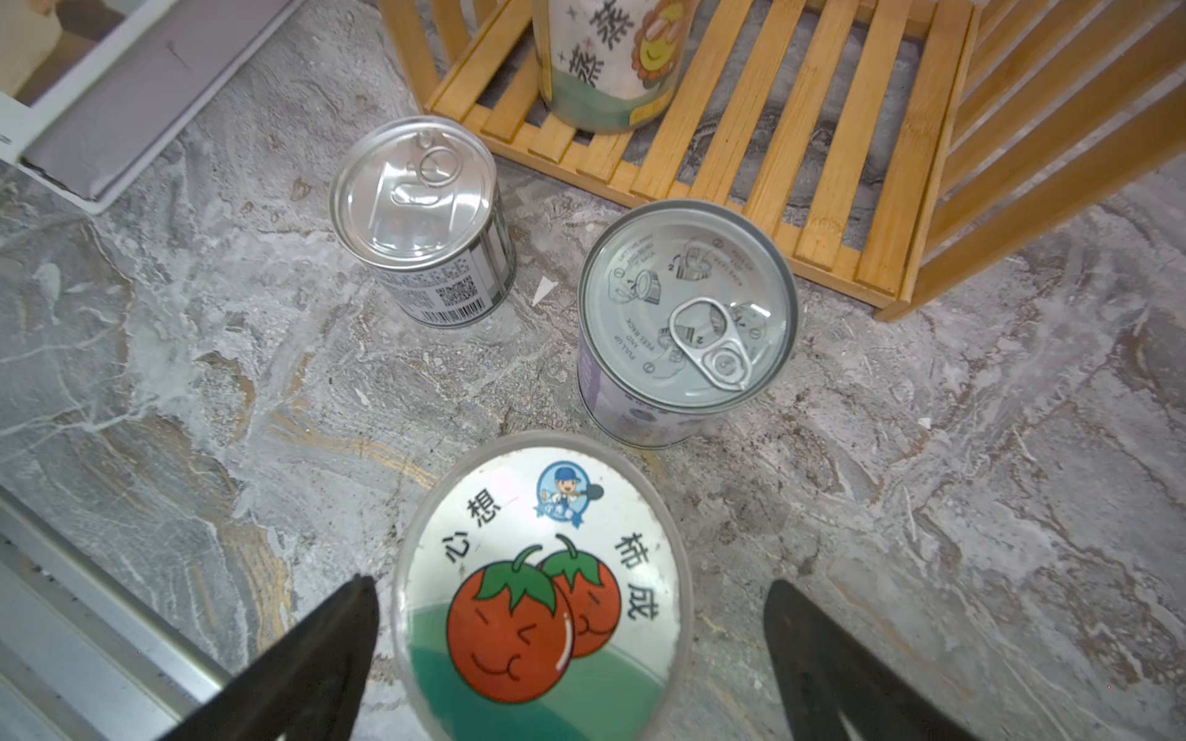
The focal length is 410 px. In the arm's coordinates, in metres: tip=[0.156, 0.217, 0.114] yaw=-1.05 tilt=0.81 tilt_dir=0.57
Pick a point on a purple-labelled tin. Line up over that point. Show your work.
Purple-labelled tin: pixel (689, 299)
Spot straight below the gripper: (575, 589)
Error right in the image ≈ 0.039 m
Error up in the image ≈ 0.085 m
Image right, in the arm's axes = (cos(yaw), sin(yaw)) = (cos(-1.05), sin(-1.05)) = (0.498, -0.867)
Image up, in the arm's axes = (-sin(yaw), cos(yaw)) = (0.867, 0.498)
Move = error right × image right + error up × image up = 0.039 × (0.498, -0.867) + 0.085 × (0.867, 0.498) = (0.093, 0.009) m
New position = tip + move = (0.156, 0.217) + (0.093, 0.009) = (0.249, 0.226) m
Length of the move = √(0.093² + 0.009²) = 0.093 m
Lined up before the move (within 0.02 m)? 0.093 ≥ 0.02, so no
